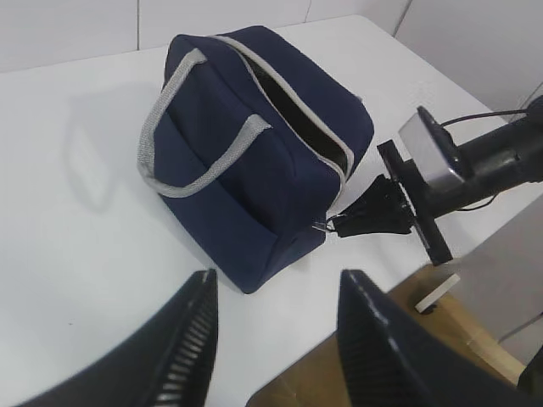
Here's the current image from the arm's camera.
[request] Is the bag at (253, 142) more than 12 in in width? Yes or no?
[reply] no
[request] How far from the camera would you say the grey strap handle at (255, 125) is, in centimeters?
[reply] 36.1
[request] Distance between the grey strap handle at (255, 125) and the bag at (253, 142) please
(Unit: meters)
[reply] 0.020
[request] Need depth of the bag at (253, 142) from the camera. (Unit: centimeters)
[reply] 37.7
